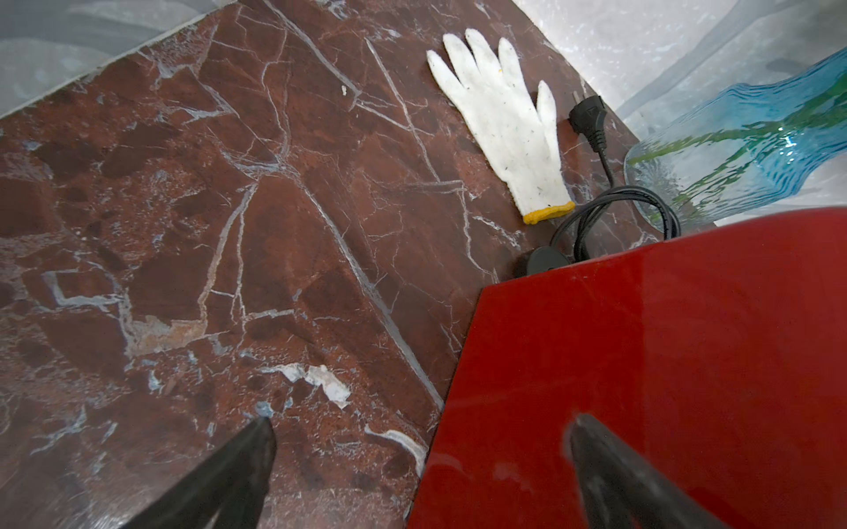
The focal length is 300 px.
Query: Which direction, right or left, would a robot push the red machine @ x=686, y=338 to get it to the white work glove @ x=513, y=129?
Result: left
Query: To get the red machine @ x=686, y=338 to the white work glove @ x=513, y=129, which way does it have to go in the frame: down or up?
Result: up
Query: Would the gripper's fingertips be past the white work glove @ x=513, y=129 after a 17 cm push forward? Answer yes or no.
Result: no
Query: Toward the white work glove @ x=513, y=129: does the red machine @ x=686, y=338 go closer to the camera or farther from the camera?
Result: farther
